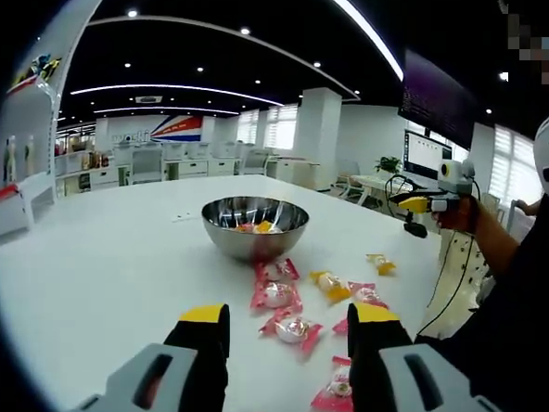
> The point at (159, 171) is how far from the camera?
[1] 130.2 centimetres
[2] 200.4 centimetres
2
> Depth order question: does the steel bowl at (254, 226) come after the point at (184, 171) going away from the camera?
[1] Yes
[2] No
2
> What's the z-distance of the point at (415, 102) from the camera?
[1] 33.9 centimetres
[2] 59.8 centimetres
2
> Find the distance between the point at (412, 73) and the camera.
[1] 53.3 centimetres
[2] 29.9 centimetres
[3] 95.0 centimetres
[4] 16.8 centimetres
1
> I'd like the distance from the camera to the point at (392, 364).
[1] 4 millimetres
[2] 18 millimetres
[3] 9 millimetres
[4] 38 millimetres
4
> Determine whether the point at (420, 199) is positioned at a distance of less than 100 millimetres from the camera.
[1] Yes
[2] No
2
